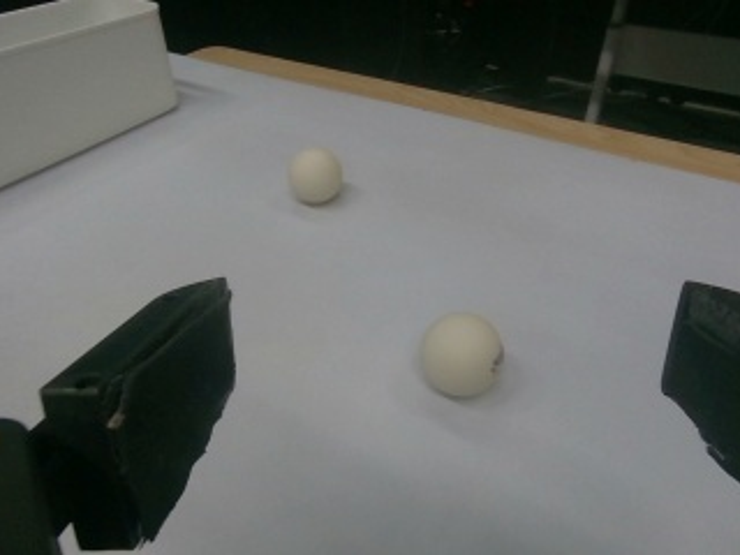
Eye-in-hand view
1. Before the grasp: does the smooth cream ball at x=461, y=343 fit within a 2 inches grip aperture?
Yes
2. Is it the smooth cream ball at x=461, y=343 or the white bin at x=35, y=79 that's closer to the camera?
smooth cream ball
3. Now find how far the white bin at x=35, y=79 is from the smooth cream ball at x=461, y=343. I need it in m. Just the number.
0.389
